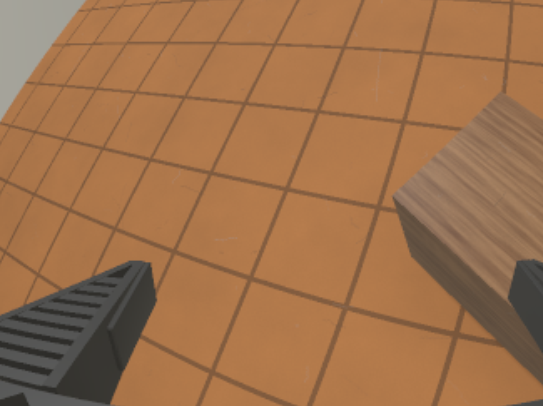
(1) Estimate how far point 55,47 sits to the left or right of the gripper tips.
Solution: Left 253 mm.
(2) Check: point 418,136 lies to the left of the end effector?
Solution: No.
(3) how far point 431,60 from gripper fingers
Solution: ~176 mm.
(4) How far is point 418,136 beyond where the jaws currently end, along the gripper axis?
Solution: ~128 mm.
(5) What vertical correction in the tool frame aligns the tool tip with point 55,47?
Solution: Up 39 mm.
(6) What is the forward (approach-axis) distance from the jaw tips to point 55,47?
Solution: ~326 mm.
